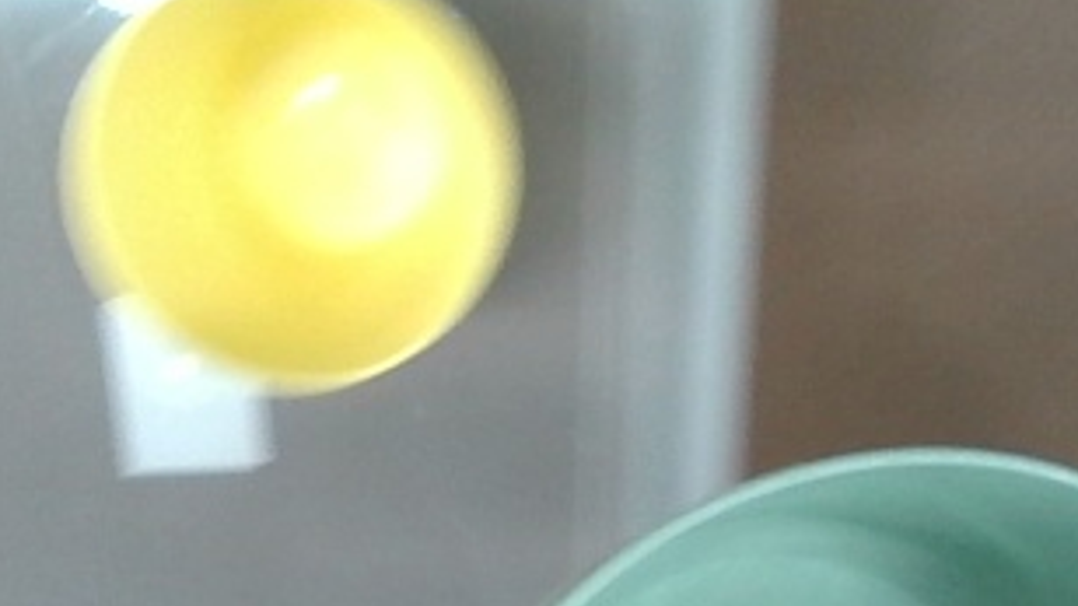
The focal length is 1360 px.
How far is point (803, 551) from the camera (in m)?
0.196
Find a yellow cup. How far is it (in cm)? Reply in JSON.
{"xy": [292, 152], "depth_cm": 32.1}
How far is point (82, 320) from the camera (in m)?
0.340
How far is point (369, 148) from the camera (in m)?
0.322
